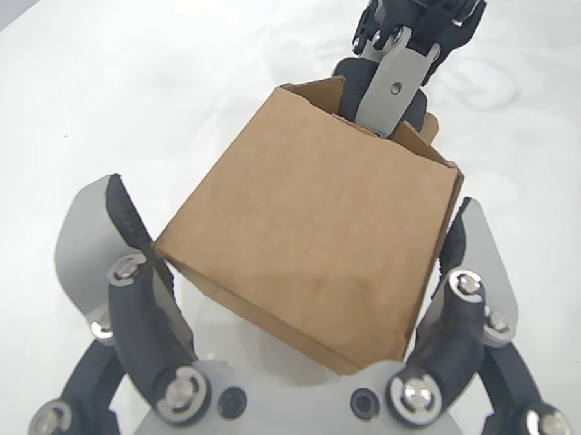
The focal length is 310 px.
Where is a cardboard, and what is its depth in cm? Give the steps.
Pixel: (317, 226)
Opposite edges: (225, 152), (424, 292)
Apparent size = √((424 − 225)² + (292 − 152)²) = 243 px
Real size ≈ 8.2 cm
Distance from the camera = focal length × real size / apparent size = 310 × 8.2 / 243 = 10.5 cm
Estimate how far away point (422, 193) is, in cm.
11.2
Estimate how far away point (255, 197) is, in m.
0.104
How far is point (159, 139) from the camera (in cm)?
21.0
